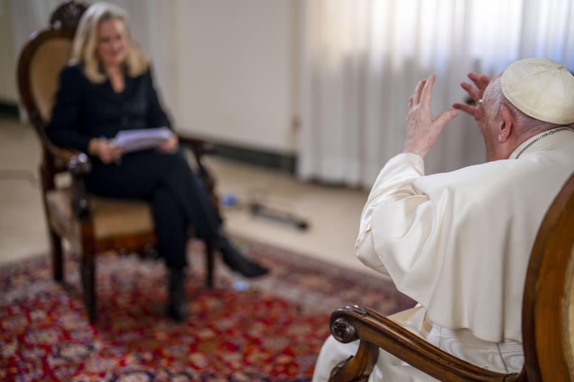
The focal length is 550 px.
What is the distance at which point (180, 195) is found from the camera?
243cm

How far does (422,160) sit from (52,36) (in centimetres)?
219

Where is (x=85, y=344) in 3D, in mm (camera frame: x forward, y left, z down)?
(2210, 804, 612)

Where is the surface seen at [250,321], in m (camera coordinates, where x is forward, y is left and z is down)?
(2.42, 0.16, 0.57)

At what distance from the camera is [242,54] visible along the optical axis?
4889mm

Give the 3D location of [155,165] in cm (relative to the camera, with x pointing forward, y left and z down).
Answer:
(250, 59, -11)

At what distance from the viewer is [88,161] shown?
91.5 inches

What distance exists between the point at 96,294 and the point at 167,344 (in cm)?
54

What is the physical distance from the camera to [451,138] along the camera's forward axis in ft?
8.05

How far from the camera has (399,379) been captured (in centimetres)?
113

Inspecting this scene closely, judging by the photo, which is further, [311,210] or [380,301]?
[311,210]

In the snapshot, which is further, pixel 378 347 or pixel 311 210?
pixel 311 210

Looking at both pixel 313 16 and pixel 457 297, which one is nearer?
pixel 457 297

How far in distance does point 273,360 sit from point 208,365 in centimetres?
25

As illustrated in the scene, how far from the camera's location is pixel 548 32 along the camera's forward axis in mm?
2893

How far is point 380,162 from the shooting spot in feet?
13.0

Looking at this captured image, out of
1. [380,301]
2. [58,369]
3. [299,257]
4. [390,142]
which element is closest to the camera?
[58,369]

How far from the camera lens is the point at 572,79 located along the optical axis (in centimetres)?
111

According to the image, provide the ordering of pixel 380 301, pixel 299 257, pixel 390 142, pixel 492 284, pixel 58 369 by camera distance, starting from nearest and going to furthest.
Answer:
pixel 492 284
pixel 58 369
pixel 380 301
pixel 299 257
pixel 390 142

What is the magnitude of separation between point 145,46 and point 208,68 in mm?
885

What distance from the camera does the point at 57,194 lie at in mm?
2631

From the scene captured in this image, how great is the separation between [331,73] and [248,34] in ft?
3.31

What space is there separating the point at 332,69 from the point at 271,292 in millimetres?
2094
